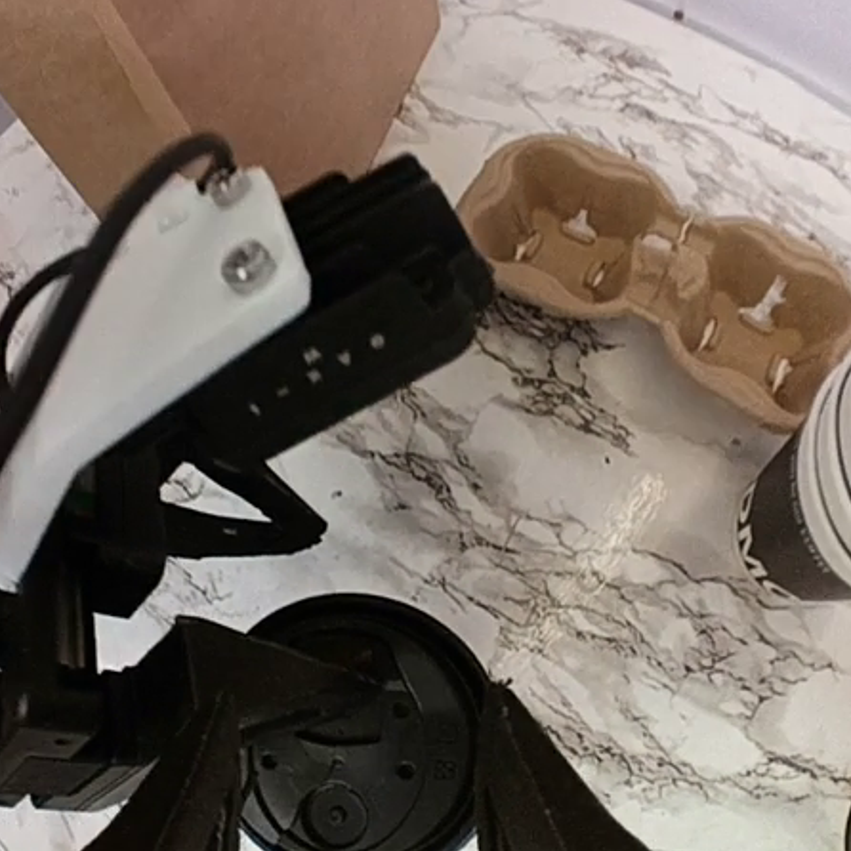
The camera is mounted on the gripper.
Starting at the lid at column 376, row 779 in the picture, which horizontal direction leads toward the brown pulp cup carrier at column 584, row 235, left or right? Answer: right
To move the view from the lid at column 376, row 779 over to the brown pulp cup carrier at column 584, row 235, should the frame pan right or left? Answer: right
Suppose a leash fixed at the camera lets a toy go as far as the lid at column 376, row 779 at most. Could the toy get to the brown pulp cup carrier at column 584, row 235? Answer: no
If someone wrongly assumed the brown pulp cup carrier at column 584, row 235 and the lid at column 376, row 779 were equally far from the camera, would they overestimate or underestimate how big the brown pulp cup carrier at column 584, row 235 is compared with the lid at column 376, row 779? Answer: underestimate
